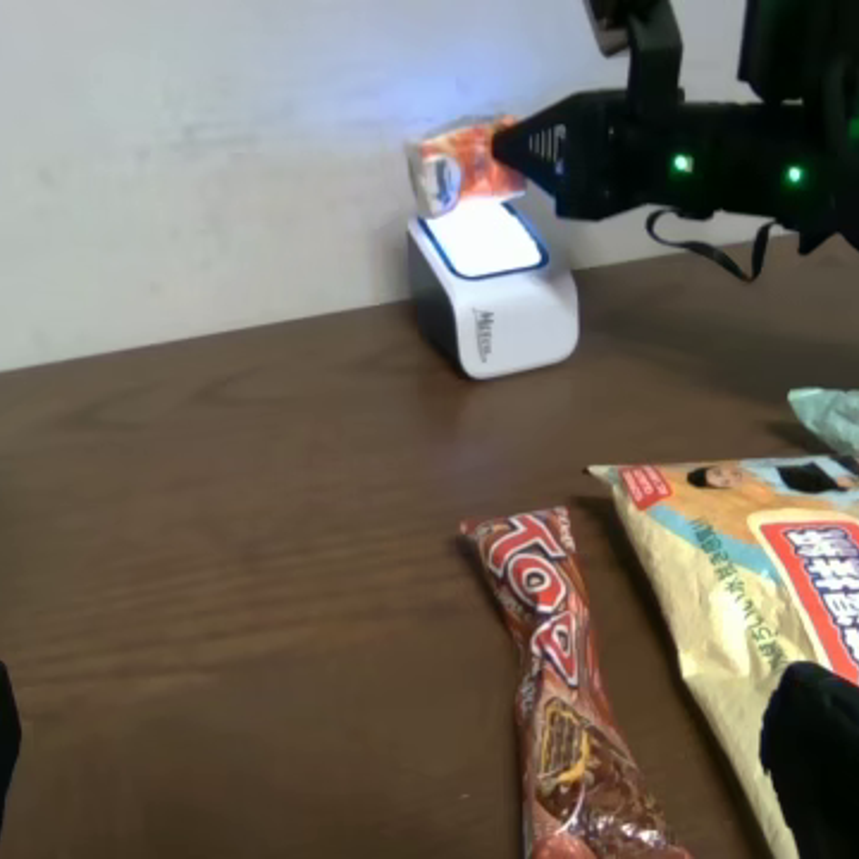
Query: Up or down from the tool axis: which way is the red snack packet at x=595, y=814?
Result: down
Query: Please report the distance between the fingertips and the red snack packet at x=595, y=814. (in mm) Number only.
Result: 174
